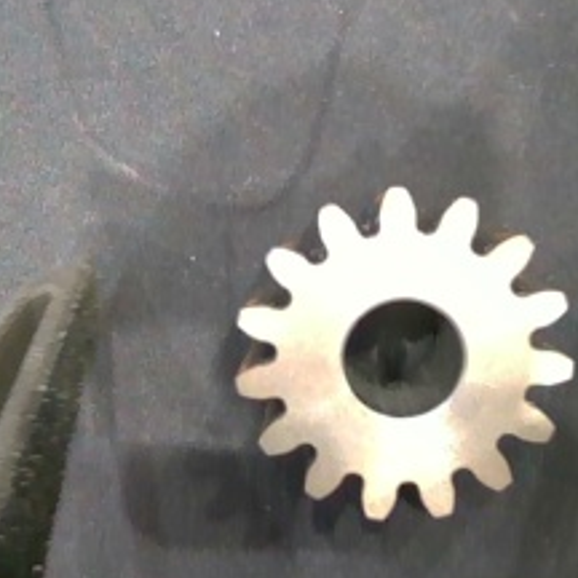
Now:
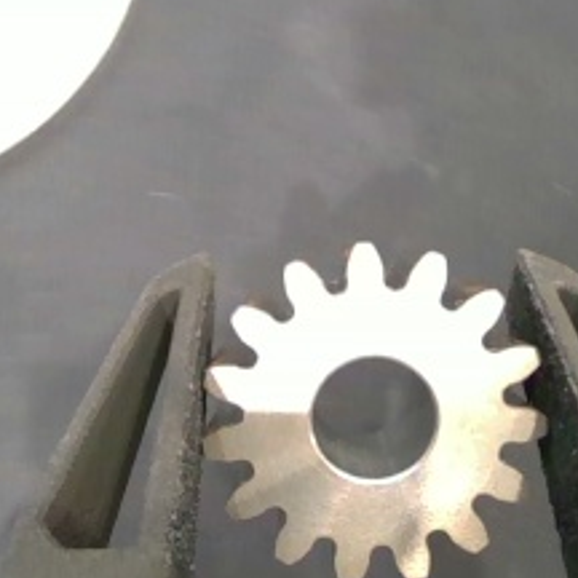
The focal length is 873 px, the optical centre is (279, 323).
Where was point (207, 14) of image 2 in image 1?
out of view
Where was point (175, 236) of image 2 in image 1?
[18, 99]
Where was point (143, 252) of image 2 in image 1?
out of view
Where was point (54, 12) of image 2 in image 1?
out of view
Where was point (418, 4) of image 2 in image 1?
out of view
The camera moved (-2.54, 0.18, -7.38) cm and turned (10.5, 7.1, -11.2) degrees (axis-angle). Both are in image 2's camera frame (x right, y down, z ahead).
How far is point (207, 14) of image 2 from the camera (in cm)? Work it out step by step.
Match in image 1: out of view, so can't triangulate
Depth ~ 20.3 cm
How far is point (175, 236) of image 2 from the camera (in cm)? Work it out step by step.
Match in image 1: (18, 99)
Lens distortion: small
Corrected for the turn = (18, 99) rotated by (-10.5, -7.1, 11.2) degrees = (-59, 200)
Parallax in x = -59 - 175 = -234 px
Pixels from centre = -59 - 279 = -338 px
Depth = (focal length * move right - pixels from centre * move ahead) / parallax = (873 * (-2.54) - (-338) * (-7.38)) / (-234) = (-2217.42 - 2494.44) / (-234) = -4711.86 / (-234) = 20.1 cm
